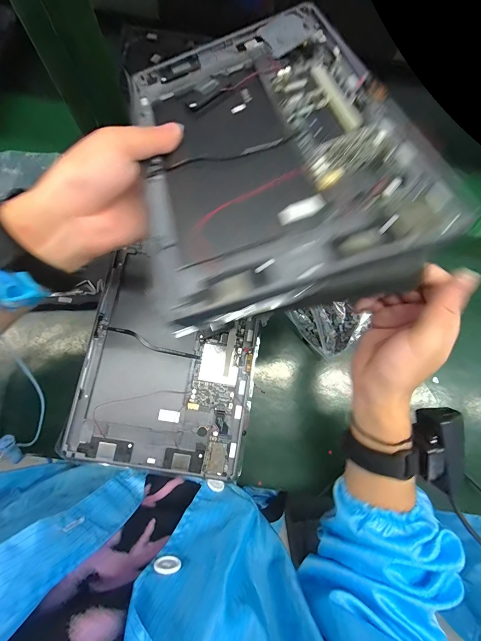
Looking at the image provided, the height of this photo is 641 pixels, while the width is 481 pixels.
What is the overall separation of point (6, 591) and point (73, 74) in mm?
380

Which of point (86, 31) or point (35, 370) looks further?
point (35, 370)

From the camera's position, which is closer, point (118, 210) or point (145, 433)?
point (118, 210)

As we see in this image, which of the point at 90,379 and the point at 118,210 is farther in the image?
the point at 90,379

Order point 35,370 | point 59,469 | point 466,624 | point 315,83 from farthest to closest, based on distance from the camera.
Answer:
point 466,624 > point 35,370 > point 59,469 > point 315,83

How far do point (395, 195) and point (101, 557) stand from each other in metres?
0.32

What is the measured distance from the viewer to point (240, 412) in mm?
294

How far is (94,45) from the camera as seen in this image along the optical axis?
0.27 meters

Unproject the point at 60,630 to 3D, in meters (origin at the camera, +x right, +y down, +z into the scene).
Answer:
(-0.099, 0.171, 0.154)

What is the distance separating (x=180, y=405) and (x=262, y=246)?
0.19 meters

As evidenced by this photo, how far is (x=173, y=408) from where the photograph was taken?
28.9 cm

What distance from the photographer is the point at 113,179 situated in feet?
0.64

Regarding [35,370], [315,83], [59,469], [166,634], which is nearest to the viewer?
[166,634]

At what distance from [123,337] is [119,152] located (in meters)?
0.17

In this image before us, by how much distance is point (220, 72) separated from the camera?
24.9 cm

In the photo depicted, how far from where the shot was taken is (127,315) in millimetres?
304

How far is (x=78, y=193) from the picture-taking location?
0.612 feet

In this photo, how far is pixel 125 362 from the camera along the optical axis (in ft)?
0.98

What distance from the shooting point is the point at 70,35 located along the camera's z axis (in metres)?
0.25

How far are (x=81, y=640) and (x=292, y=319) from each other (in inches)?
13.49

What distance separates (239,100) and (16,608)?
1.148 feet

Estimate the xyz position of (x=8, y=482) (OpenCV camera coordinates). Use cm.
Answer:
(-21.3, 14.9, 26.4)

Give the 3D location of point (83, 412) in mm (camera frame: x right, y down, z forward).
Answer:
(-154, 91, 283)
